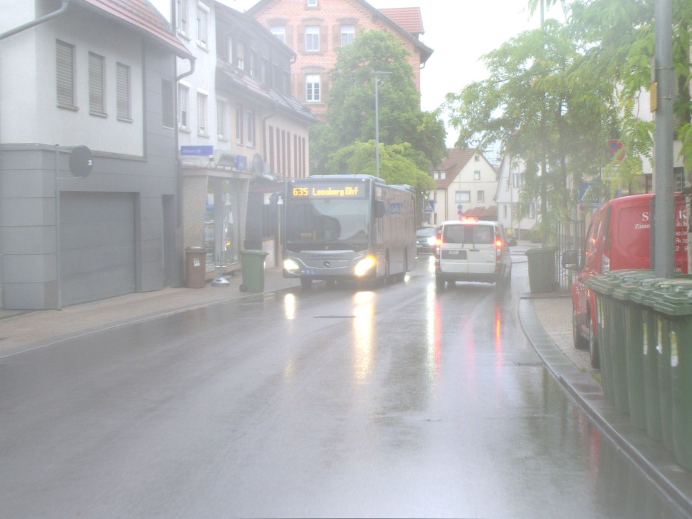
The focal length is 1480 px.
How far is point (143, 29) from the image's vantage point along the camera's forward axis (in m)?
32.3

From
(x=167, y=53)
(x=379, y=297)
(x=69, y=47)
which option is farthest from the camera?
(x=167, y=53)

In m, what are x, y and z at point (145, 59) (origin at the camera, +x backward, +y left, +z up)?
(-33.93, 4.58, 4.55)

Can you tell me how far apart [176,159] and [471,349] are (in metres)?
9.27

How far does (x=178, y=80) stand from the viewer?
1502 inches

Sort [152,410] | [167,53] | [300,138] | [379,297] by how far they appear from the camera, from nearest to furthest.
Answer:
1. [152,410]
2. [379,297]
3. [167,53]
4. [300,138]

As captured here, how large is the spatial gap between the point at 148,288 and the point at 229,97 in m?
13.4

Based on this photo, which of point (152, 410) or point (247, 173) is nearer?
point (152, 410)

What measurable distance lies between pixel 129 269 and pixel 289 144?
27.2 meters

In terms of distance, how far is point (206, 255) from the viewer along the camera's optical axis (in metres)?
38.8

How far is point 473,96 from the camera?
34.4m

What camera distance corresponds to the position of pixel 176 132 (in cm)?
3687

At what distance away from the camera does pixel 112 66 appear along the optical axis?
31317 mm

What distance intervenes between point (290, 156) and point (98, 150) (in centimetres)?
3356

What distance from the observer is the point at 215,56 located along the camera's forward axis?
143 ft

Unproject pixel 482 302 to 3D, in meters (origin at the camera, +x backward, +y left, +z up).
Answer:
(-39.10, -3.59, -1.14)

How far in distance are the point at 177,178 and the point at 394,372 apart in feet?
71.7

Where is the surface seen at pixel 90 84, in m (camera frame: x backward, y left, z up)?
(-29.21, 5.03, 3.43)

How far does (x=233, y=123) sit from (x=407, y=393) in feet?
112

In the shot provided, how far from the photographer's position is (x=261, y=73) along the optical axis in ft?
180

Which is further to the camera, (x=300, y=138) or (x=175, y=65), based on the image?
(x=300, y=138)

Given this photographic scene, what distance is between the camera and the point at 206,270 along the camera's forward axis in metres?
38.8

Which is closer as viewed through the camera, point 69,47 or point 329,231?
point 69,47
